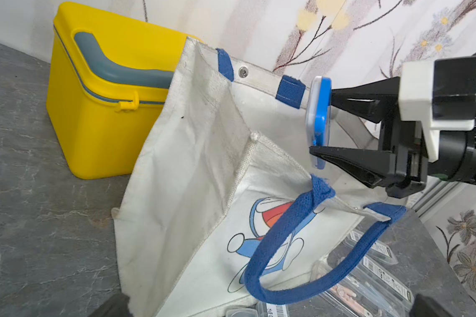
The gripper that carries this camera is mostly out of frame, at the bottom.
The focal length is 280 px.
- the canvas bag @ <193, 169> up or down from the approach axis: down
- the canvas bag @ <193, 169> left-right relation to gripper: left
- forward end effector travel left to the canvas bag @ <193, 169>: 13.7 cm
